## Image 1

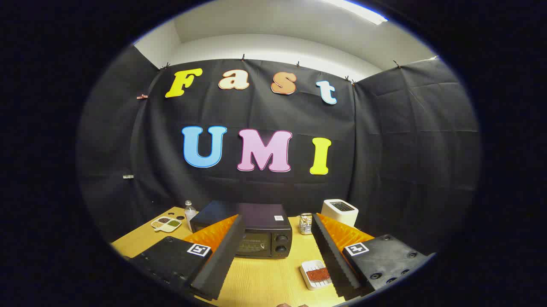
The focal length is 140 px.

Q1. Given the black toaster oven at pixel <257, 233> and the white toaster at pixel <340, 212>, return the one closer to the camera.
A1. The black toaster oven is closer to the camera.

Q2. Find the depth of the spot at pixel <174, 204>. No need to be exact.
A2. It's about 750 mm away.

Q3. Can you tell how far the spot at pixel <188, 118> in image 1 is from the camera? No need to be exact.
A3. I'd estimate 786 mm.

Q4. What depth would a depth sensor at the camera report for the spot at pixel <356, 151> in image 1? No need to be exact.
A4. 1060 mm, roughly.

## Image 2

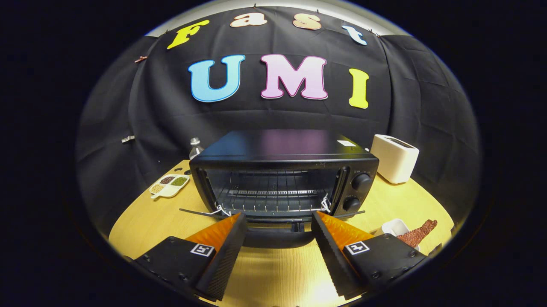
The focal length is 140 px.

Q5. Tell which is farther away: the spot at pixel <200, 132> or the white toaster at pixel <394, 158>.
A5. That's the spot at pixel <200, 132>.

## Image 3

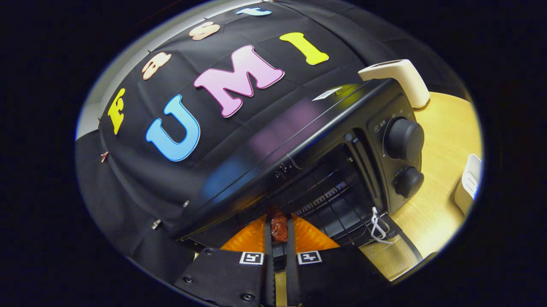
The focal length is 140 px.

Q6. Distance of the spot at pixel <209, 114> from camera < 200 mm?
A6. no

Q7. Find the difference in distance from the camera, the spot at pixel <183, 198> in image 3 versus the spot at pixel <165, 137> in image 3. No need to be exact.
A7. Something like 92 mm.

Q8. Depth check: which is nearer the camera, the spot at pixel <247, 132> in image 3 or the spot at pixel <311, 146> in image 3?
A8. The spot at pixel <311, 146> in image 3 is closer.

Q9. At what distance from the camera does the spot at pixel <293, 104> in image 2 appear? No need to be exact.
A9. 657 mm or so.

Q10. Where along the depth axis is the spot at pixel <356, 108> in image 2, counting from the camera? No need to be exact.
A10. 691 mm, roughly.

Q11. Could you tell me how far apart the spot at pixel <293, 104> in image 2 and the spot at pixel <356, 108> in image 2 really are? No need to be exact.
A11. About 395 mm, straight-line.

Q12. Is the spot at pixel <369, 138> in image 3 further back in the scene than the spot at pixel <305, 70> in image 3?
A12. no

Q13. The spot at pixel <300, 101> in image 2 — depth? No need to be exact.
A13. Close to 653 mm.

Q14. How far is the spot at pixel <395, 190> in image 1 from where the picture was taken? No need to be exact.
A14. Close to 698 mm.

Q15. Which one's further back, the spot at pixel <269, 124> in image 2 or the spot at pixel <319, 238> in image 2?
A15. The spot at pixel <269, 124> in image 2, it's more distant.

